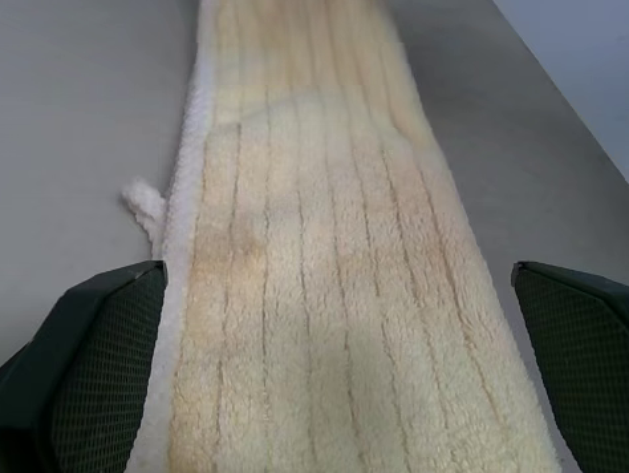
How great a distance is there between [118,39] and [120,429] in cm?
27.1

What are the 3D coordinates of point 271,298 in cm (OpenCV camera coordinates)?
(-1.4, 2.0, 17.3)

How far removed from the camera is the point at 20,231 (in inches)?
7.49

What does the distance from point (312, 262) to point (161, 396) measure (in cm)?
6.8

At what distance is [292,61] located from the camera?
27.5 cm

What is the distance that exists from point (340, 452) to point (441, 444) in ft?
0.09

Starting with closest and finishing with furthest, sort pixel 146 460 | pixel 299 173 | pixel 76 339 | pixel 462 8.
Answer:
pixel 76 339 < pixel 146 460 < pixel 299 173 < pixel 462 8

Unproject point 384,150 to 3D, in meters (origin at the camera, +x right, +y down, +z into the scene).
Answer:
(0.030, -0.037, 0.227)

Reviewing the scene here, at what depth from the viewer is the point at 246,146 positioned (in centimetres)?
22.5

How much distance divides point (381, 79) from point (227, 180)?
110mm

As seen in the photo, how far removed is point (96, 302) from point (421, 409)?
104mm

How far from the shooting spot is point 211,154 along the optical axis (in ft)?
0.72

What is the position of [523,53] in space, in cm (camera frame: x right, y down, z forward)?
(14.3, -12.6, 36.7)

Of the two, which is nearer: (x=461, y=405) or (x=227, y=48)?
(x=461, y=405)

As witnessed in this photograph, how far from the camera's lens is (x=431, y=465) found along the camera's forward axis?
0.453ft

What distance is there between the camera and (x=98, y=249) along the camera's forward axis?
0.19 m

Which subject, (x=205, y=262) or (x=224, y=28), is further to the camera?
(x=224, y=28)

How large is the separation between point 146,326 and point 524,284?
0.237ft

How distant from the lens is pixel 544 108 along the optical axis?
323 millimetres

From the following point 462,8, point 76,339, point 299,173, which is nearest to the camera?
point 76,339

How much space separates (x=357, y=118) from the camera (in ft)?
0.80

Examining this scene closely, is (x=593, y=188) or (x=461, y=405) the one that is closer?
(x=461, y=405)

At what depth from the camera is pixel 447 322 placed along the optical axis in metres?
0.17
